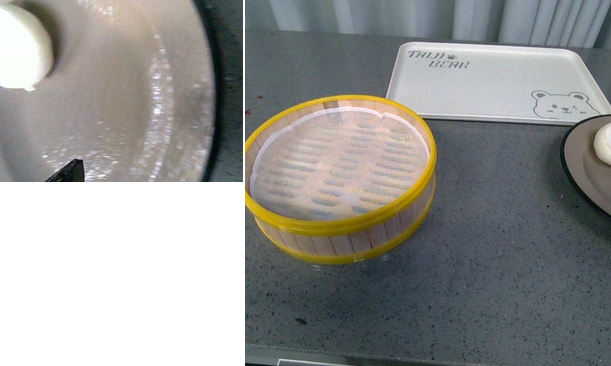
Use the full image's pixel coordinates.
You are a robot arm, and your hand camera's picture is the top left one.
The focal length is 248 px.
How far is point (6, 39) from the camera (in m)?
0.171
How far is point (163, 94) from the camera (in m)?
0.146
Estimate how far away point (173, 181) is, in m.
0.143
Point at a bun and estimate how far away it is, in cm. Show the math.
Position in the image: (9, 46)
Edge pixels: (9, 4), (9, 87)
Size in pixels = 87 − 4 = 83 px
Actual size ≈ 6.0 cm
Depth = focal length × actual size / size in pixels = 248 × 6.0 / 83 = 17.9 cm
